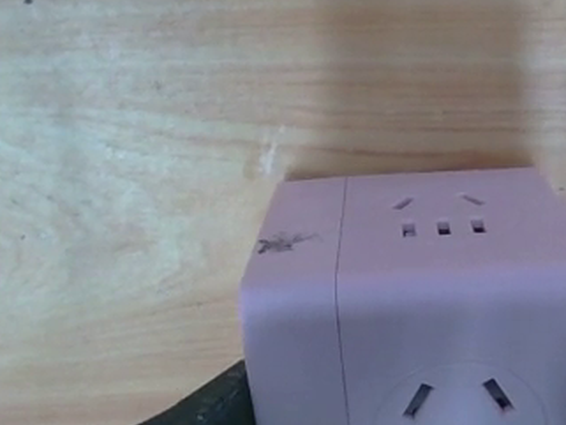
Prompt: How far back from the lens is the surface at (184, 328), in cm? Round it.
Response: Its depth is about 19 cm.

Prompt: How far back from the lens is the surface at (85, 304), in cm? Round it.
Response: Roughly 19 cm from the viewpoint.

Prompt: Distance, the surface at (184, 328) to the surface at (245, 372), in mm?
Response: It comes to 67 mm.

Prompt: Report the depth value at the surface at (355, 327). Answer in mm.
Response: 118 mm or so.

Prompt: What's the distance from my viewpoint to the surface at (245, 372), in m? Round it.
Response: Estimated at 0.13 m.

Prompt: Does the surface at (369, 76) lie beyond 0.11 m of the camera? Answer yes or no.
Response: yes

